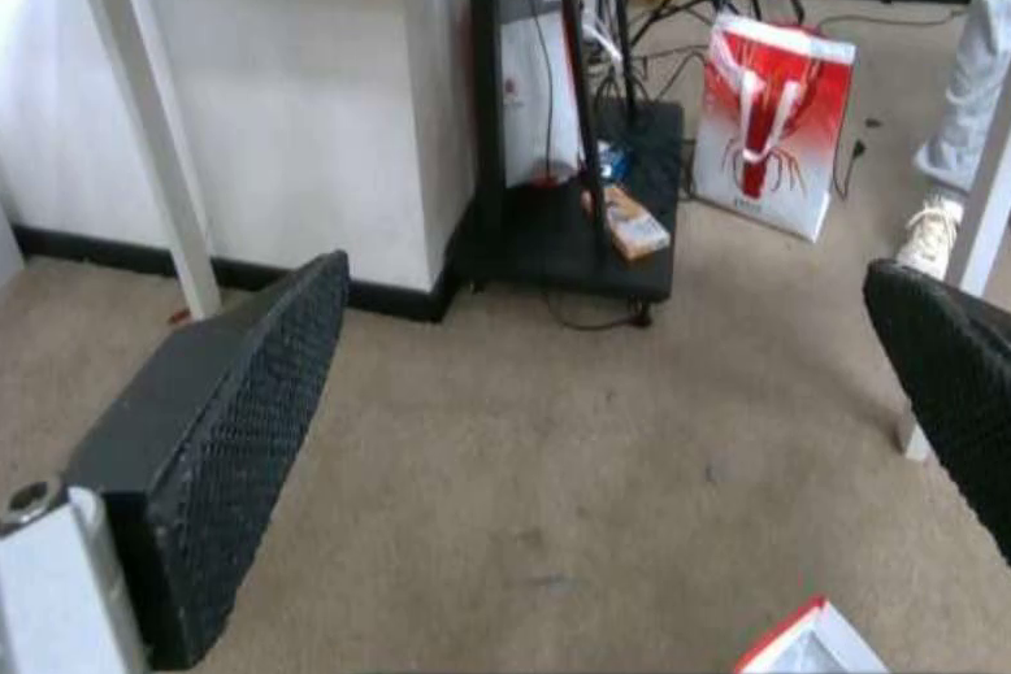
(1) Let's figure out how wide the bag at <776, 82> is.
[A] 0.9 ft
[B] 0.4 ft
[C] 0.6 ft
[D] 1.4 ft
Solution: [A] 0.9 ft
